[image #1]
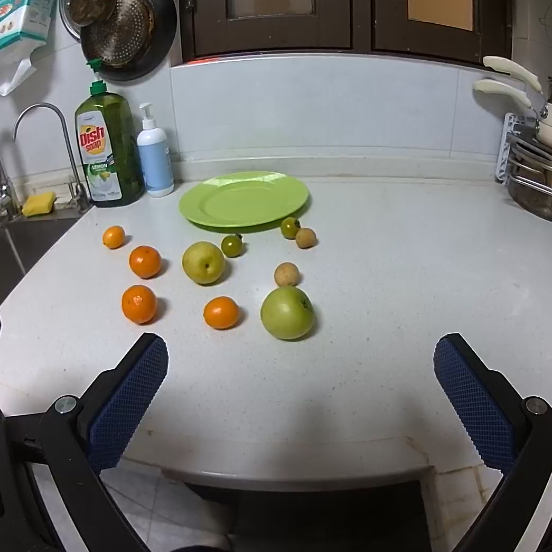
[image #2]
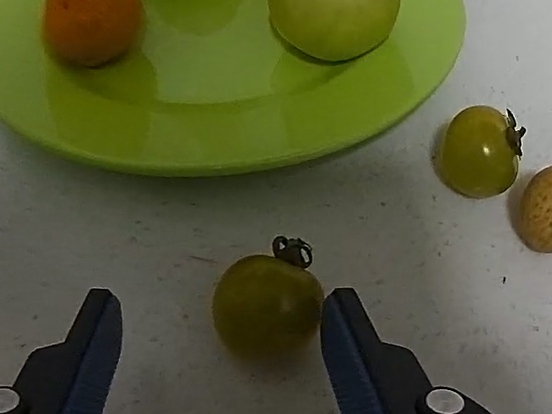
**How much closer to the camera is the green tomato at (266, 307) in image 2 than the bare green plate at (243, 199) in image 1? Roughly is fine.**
444 millimetres.

